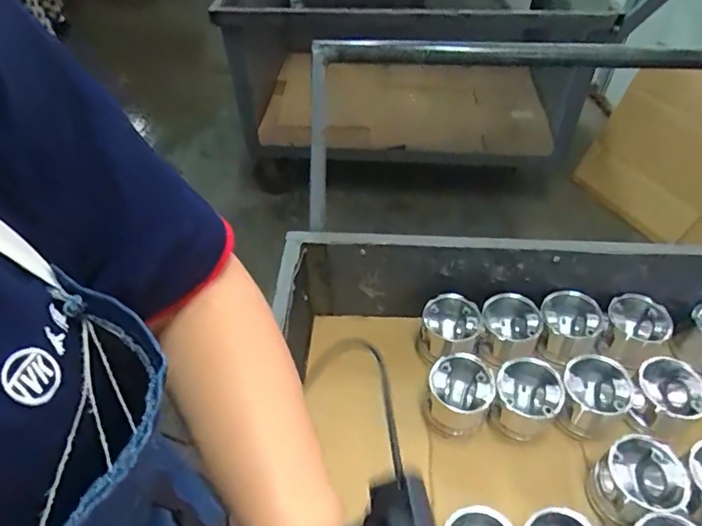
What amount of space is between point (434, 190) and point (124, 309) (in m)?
1.56

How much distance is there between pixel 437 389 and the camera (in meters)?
0.73

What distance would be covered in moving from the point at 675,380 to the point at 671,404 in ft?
0.12

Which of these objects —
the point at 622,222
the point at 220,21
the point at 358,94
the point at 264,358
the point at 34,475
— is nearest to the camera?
the point at 34,475

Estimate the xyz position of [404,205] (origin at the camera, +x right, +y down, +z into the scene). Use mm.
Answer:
(180, -194, 1719)

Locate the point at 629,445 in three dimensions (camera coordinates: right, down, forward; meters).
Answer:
(0.366, 0.240, 0.672)

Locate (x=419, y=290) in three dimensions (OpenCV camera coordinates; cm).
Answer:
(11.7, 4.8, 87.8)

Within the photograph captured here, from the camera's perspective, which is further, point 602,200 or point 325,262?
point 602,200

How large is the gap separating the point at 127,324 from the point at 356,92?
185.2 centimetres

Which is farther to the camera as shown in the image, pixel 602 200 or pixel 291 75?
pixel 291 75

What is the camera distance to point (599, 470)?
66.2 centimetres

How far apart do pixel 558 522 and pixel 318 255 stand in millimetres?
496

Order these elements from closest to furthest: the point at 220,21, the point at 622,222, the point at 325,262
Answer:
1. the point at 325,262
2. the point at 220,21
3. the point at 622,222

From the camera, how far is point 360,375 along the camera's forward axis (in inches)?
36.82

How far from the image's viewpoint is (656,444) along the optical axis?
25.63 inches

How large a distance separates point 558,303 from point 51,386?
31.27 inches

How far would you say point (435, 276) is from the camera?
85.4 centimetres

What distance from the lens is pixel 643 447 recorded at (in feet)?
2.17

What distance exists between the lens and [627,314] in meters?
0.83

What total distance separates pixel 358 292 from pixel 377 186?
0.89m

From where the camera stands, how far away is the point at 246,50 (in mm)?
1552

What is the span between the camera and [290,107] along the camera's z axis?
2.09 m

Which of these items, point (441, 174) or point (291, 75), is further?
point (291, 75)
